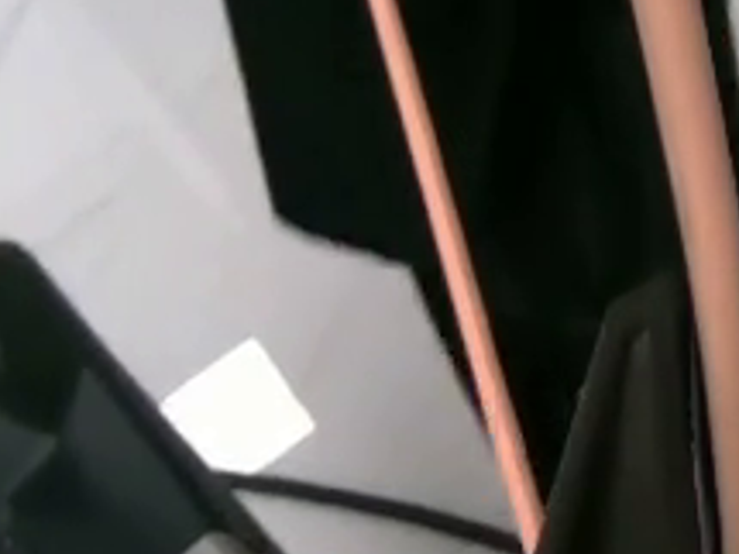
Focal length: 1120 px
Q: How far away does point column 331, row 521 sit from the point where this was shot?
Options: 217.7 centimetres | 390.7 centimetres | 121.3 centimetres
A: 121.3 centimetres
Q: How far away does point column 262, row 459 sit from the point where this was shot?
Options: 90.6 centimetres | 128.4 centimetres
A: 128.4 centimetres
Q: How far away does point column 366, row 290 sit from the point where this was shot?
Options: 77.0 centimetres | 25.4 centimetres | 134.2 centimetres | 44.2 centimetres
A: 134.2 centimetres
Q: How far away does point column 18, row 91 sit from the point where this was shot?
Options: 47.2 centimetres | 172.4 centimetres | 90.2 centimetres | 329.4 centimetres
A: 172.4 centimetres
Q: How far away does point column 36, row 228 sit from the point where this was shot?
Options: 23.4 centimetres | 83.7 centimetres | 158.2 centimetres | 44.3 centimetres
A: 158.2 centimetres
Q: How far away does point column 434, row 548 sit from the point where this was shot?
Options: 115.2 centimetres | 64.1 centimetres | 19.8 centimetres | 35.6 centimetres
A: 115.2 centimetres
